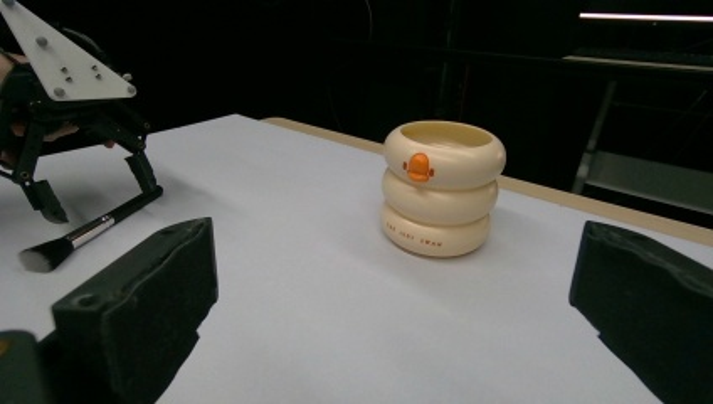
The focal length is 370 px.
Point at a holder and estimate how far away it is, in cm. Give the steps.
Pixel: (441, 191)
Edges: (382, 186), (496, 191)
Span in the image = sqrt((496 - 382)^2 + (191 - 186)^2) = 114 px
Actual span ≈ 9.4 cm
Distance from the camera = focal length * actual span / span in the image = 370 * 9.4 / 114 = 30.5 cm
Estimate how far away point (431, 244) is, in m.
0.303
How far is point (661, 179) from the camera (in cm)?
142.8
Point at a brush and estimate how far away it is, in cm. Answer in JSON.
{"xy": [83, 231], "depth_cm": 32.1}
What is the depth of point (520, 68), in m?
1.027
